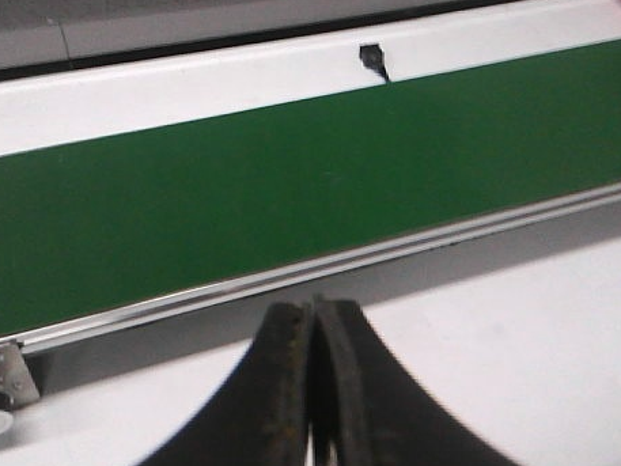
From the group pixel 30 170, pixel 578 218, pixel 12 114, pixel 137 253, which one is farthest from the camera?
pixel 12 114

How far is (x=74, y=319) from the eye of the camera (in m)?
0.39

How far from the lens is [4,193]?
44.2 centimetres

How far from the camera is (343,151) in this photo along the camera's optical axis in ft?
1.57

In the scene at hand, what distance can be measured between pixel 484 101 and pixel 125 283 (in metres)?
0.30

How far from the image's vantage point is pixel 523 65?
21.60 inches

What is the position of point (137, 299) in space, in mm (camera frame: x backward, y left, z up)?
(-393, 101, -39)

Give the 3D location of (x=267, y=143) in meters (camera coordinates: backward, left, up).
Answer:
(-0.482, 0.032, 0.065)

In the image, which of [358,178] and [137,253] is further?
[358,178]

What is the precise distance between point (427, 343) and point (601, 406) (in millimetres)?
114

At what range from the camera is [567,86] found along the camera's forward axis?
0.53 metres

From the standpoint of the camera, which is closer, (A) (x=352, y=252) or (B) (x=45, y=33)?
(A) (x=352, y=252)

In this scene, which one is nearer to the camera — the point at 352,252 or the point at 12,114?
the point at 352,252

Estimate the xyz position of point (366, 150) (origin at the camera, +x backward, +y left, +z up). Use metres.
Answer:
(-0.480, -0.040, 0.060)

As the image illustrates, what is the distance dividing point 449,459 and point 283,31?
2.163 feet

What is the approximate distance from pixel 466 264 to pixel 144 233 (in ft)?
0.78

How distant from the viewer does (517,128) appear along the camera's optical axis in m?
0.50

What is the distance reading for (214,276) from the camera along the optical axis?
15.95 inches

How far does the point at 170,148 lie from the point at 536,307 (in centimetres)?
28.5

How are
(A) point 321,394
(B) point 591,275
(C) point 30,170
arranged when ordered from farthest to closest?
(B) point 591,275
(C) point 30,170
(A) point 321,394

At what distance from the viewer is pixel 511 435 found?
42.0 centimetres

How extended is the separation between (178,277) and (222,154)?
0.360 feet

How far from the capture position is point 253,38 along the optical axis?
26.85 inches
